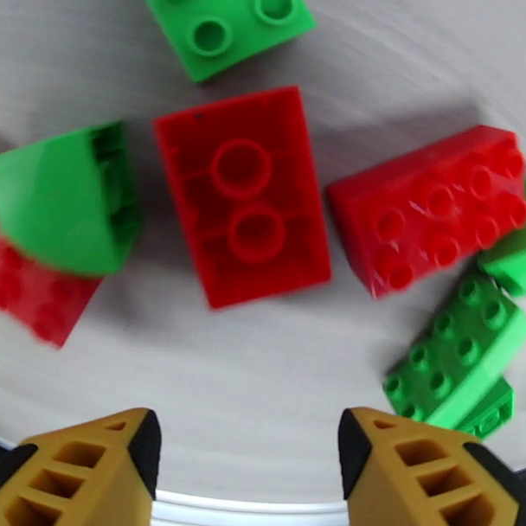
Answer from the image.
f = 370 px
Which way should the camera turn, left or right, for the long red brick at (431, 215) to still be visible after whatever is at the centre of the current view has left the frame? right
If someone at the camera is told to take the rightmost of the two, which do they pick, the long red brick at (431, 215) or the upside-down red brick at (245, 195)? the long red brick
